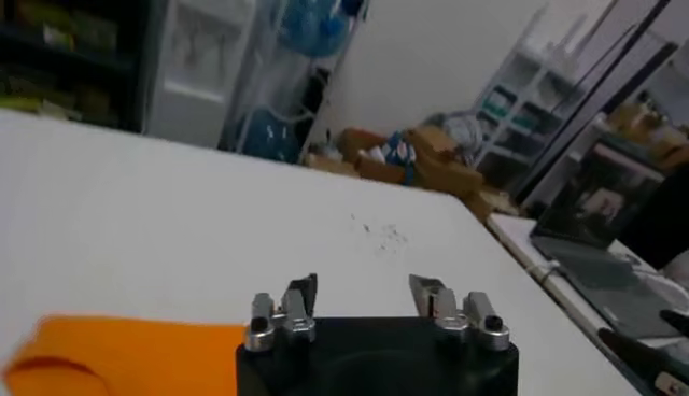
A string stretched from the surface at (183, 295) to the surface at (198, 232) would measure 88 millimetres.
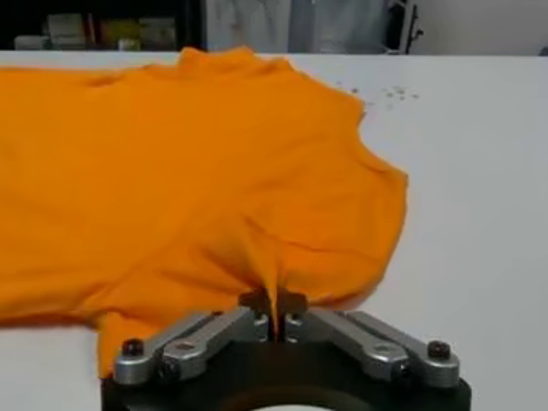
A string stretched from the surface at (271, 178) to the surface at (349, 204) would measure 64 millimetres.
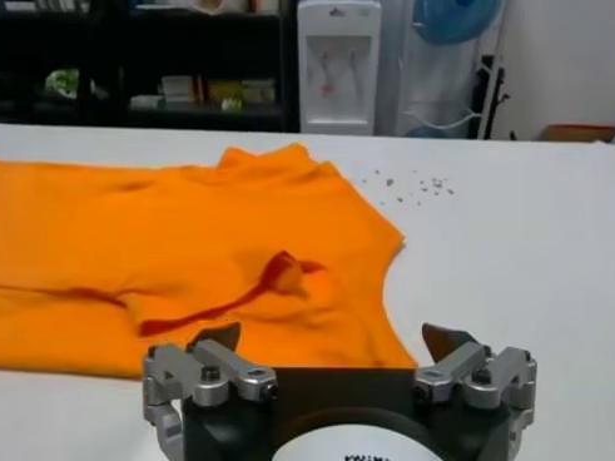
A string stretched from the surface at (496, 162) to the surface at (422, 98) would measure 1486 millimetres.
